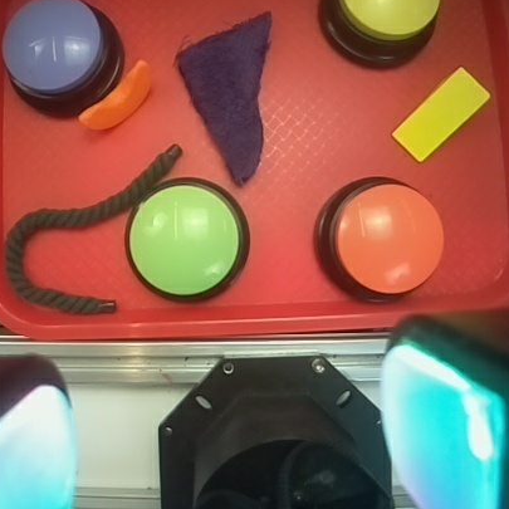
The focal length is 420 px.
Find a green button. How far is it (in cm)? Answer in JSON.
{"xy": [186, 236], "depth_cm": 25.7}
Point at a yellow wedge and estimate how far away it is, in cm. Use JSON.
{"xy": [440, 114], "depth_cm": 29.8}
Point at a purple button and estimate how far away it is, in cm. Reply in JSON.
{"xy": [54, 45], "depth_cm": 26.7}
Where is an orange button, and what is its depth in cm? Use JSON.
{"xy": [390, 239], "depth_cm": 26.4}
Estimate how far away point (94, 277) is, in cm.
29.1
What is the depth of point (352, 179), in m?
0.30
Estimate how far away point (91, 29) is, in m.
0.27
